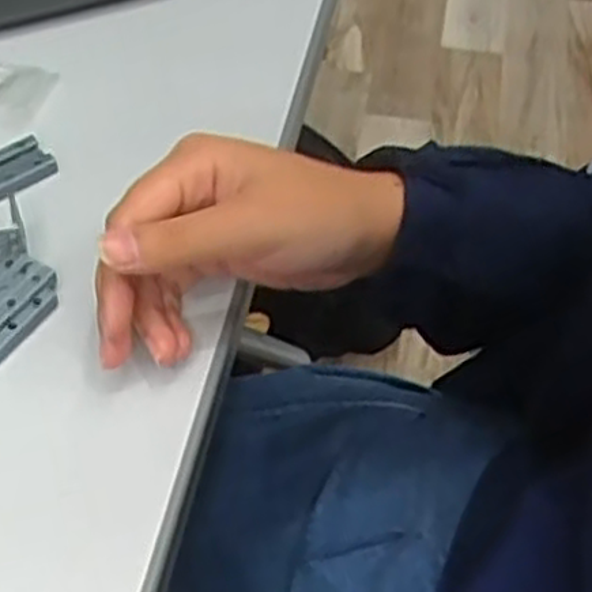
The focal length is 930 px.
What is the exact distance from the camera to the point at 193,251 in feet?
1.137

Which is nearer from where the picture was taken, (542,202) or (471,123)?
(542,202)

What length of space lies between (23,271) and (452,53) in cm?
121.4

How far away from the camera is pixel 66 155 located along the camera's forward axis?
51.8 centimetres

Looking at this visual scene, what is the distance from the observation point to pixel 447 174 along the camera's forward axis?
397mm

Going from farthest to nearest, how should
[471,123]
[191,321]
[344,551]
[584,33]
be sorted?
[584,33] → [471,123] → [344,551] → [191,321]

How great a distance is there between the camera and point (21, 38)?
1.634 feet

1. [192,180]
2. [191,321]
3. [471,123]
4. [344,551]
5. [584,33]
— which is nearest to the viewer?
[192,180]

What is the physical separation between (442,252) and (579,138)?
1.151m

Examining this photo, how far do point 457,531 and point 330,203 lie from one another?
0.678ft

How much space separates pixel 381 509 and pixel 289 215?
8.19 inches

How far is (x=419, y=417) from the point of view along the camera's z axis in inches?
21.22

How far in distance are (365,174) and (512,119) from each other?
1130 mm

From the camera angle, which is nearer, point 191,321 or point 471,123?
point 191,321

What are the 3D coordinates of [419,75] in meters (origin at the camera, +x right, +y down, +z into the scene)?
(0.199, -0.356, 1.558)

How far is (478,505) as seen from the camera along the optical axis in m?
0.493

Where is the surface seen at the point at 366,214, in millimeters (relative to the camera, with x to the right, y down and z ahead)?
(28, -32, 376)

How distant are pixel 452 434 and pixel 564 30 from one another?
121.7cm

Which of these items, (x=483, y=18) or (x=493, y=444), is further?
(x=483, y=18)

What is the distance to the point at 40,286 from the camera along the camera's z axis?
0.391 m

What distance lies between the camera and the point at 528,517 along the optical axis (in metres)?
0.377

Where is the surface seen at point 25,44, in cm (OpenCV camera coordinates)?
(-14.5, -13.4, 49.7)

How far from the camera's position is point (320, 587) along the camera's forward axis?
47.6cm
